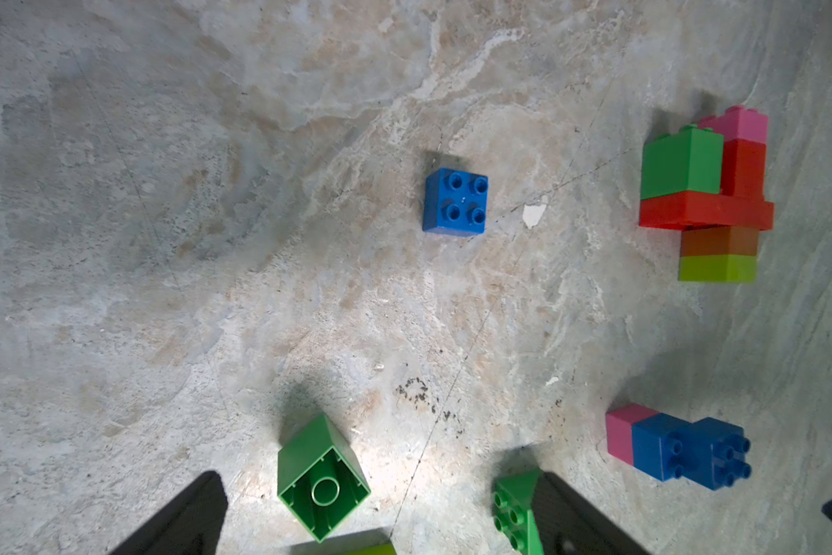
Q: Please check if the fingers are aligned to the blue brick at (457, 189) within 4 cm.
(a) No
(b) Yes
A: a
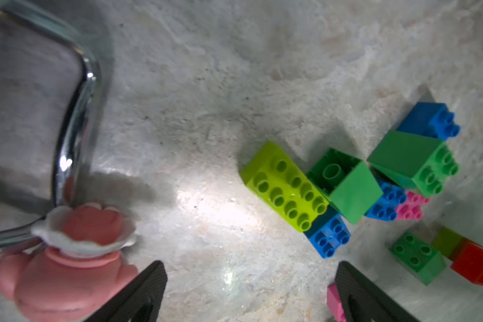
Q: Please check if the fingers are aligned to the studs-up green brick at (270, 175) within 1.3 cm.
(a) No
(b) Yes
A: a
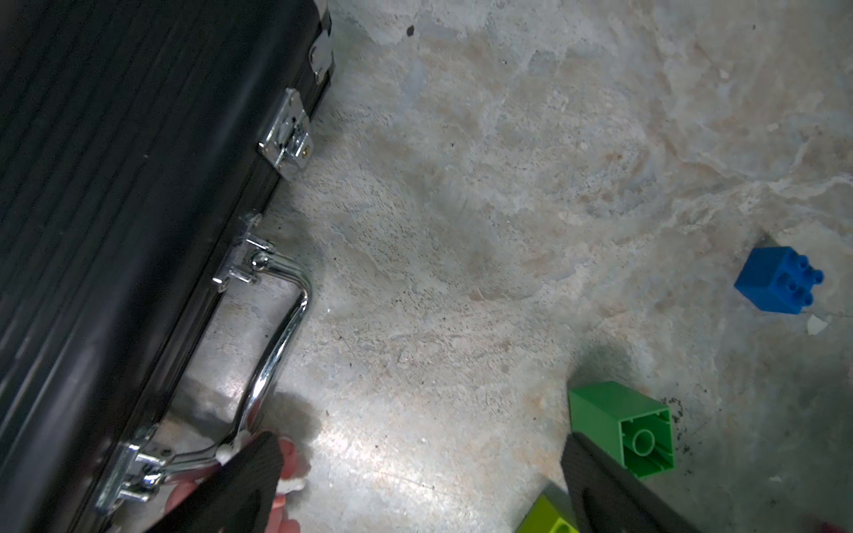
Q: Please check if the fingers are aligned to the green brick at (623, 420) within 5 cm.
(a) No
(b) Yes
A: a
